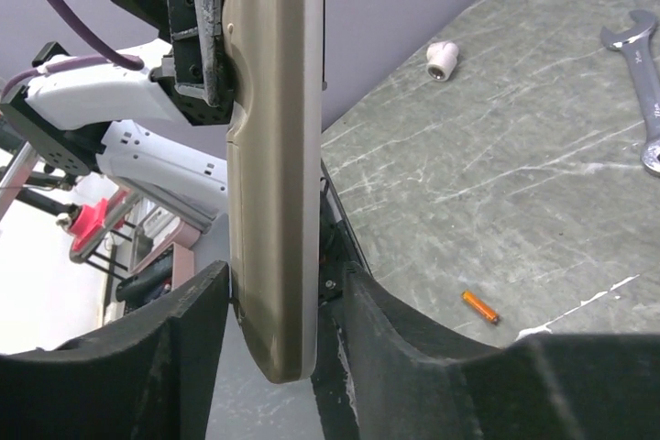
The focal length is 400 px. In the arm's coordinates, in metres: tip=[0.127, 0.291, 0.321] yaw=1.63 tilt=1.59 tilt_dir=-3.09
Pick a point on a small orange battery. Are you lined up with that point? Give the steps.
Small orange battery: at (485, 311)
Spot straight below the gripper: (530, 431)
Error right in the image ≈ -0.002 m
Error up in the image ≈ 0.108 m
Image right, in the arm's axes = (cos(yaw), sin(yaw)) = (cos(1.63), sin(1.63)) = (-0.059, 0.998)
Image up, in the arm's axes = (-sin(yaw), cos(yaw)) = (-0.998, -0.059)
Move = error right × image right + error up × image up = -0.002 × (-0.059, 0.998) + 0.108 × (-0.998, -0.059) = (-0.108, -0.008) m
New position = tip + move = (0.127, 0.291) + (-0.108, -0.008) = (0.019, 0.283) m
Distance to move = √((-0.108)² + (-0.008)²) = 0.108 m
Lined up (within 0.02 m)? 0.108 ≥ 0.02, so no
